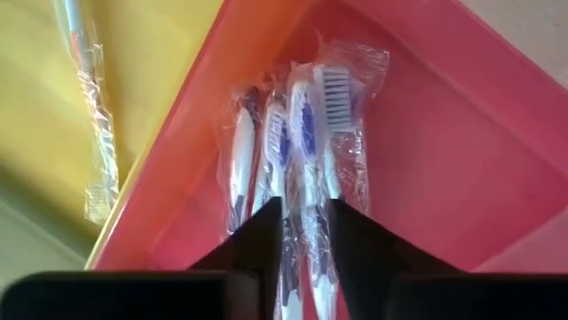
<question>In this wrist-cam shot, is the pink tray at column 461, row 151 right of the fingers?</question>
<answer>Yep.</answer>
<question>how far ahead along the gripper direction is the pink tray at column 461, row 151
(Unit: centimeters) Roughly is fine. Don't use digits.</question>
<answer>Four centimetres.</answer>
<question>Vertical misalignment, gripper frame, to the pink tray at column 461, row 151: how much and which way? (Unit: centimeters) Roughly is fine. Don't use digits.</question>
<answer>Up one centimetre.</answer>
